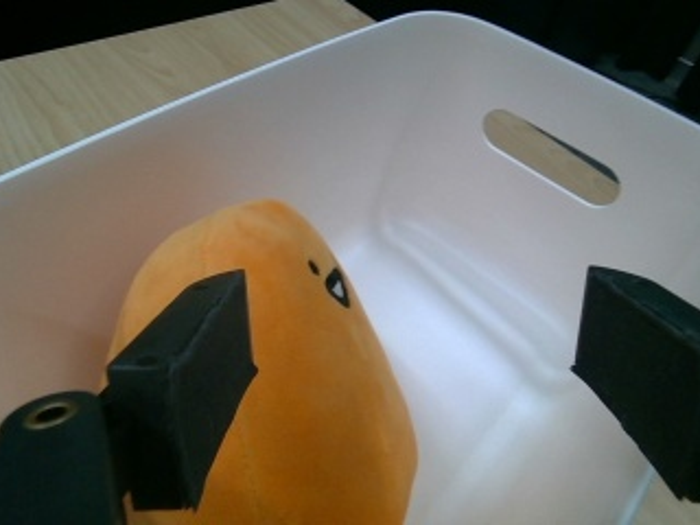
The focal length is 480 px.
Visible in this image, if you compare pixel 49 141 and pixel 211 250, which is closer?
pixel 211 250

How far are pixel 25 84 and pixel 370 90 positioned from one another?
0.34 metres

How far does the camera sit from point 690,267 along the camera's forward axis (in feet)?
0.68

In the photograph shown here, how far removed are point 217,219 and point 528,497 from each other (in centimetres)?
20.2

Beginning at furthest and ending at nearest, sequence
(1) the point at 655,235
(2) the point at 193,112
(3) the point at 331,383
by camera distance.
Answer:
(1) the point at 655,235 > (2) the point at 193,112 > (3) the point at 331,383

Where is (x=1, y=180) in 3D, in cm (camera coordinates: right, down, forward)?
(-10.5, -2.5, 14.7)

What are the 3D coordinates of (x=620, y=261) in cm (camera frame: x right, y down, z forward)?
(14.5, -0.1, 24.6)

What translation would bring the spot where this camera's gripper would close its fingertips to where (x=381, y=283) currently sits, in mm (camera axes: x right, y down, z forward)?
(6, 5, 199)

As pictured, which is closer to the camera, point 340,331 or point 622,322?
point 622,322

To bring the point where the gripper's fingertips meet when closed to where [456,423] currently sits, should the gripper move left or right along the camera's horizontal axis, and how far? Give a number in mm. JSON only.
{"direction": "right", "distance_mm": 43}

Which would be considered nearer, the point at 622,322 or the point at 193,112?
the point at 622,322

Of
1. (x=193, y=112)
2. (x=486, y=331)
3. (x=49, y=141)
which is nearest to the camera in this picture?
(x=193, y=112)

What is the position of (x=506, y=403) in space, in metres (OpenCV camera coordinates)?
(0.089, 0.081, 0.266)

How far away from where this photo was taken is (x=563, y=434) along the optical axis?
0.824 feet

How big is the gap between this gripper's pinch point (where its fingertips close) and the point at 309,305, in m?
0.05

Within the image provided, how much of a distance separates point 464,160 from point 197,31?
36.2 cm

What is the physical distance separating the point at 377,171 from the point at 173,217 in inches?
5.57

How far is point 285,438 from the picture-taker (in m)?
0.13

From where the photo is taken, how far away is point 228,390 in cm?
8.6

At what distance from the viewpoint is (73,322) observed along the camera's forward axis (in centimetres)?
18.7

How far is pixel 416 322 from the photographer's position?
0.964 feet

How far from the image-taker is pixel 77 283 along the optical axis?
18.2 cm

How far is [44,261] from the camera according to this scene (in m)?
0.17

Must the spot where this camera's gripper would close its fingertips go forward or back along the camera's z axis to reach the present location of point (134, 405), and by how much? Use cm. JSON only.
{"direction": "back", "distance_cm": 4.6}

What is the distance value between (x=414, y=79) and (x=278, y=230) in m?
0.15

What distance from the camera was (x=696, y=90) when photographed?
1681mm
